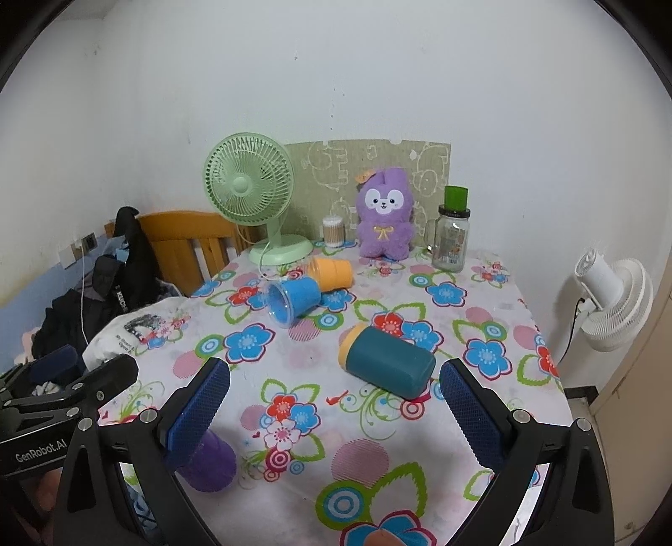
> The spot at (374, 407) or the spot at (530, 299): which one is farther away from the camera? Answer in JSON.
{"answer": "spot at (530, 299)"}
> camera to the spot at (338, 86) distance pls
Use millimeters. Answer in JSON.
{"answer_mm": 512}
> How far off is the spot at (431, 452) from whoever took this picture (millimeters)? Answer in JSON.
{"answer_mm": 220}
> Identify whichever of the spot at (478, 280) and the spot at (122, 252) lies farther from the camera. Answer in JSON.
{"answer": "spot at (122, 252)"}
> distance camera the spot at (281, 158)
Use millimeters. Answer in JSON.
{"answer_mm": 476}
